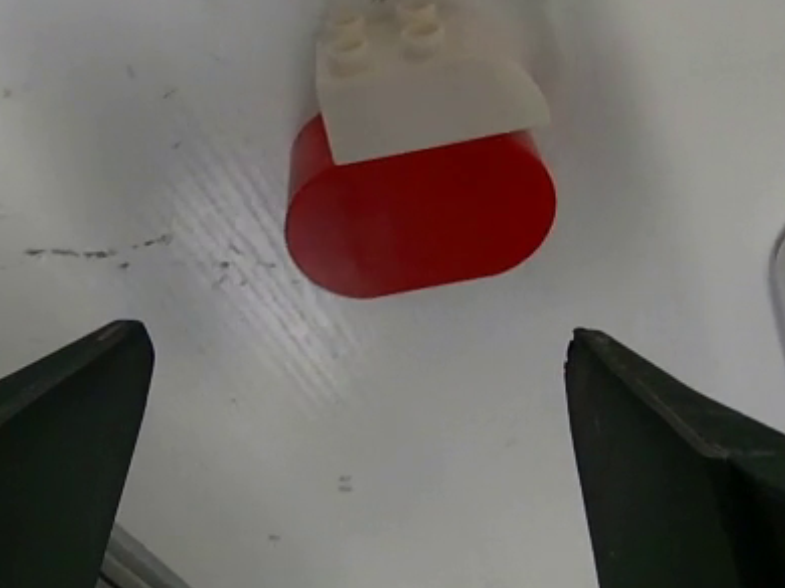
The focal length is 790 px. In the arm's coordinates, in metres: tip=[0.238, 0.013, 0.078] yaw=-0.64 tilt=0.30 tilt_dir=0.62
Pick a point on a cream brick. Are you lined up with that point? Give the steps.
Cream brick: pixel (419, 85)
Going straight down, the gripper lands at: (339, 231)
Offset right in the image ≈ 0.017 m
Offset up in the image ≈ 0.035 m
Image right, in the arm's axes = (cos(yaw), sin(yaw)) = (cos(-0.64), sin(-0.64)) = (0.802, -0.597)
Image up, in the arm's axes = (-sin(yaw), cos(yaw)) = (0.597, 0.802)
Move = offset right × image right + offset up × image up = 0.017 × (0.802, -0.597) + 0.035 × (0.597, 0.802) = (0.035, 0.018) m
Goal = tip + move = (0.238, 0.013) + (0.035, 0.018) = (0.273, 0.031) m
Length of the move = √(0.035² + 0.018²) = 0.039 m
Lined up (within 0.02 m)? 0.039 ≥ 0.02, so no
